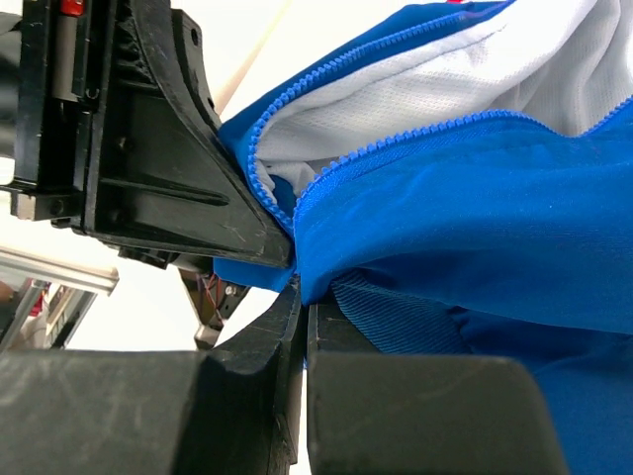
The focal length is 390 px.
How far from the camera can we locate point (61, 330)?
87.2 cm

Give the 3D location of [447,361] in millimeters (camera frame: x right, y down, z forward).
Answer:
(10, 11, 33)

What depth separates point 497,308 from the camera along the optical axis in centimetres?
12.7

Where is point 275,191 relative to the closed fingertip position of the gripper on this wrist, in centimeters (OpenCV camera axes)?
(-1.5, -3.7, 1.5)

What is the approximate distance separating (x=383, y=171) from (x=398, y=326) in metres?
0.05

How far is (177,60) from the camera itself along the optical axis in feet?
0.52

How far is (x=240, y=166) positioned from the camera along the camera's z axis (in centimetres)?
16.0

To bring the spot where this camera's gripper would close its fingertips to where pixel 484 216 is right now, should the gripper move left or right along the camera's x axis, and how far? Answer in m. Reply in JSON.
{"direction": "right", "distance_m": 0.050}

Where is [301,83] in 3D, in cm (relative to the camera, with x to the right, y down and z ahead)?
(-0.9, -5.6, 14.4)

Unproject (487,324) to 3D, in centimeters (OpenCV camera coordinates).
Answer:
(6.4, 3.5, 15.3)

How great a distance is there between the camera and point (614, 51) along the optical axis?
23.0 cm

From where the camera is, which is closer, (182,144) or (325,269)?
(325,269)

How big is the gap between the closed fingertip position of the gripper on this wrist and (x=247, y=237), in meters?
0.04

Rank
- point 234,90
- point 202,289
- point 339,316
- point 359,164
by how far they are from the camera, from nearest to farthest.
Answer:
point 339,316, point 359,164, point 202,289, point 234,90

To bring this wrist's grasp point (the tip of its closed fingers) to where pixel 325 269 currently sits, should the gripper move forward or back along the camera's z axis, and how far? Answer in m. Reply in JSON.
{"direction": "back", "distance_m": 0.043}

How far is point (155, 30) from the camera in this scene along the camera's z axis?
0.15 metres

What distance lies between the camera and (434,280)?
0.13 m

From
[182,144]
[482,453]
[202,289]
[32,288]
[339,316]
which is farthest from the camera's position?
[32,288]

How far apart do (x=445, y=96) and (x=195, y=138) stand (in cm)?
10.4

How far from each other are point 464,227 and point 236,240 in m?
0.10

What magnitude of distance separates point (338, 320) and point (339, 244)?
0.02 m

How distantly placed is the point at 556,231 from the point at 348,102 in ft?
0.29

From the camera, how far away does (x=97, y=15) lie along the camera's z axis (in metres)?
0.14

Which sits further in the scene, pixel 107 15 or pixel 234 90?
pixel 234 90

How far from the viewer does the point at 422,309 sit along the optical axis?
0.442ft

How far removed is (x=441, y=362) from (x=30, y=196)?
156 millimetres

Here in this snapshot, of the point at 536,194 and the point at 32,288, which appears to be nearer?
the point at 536,194
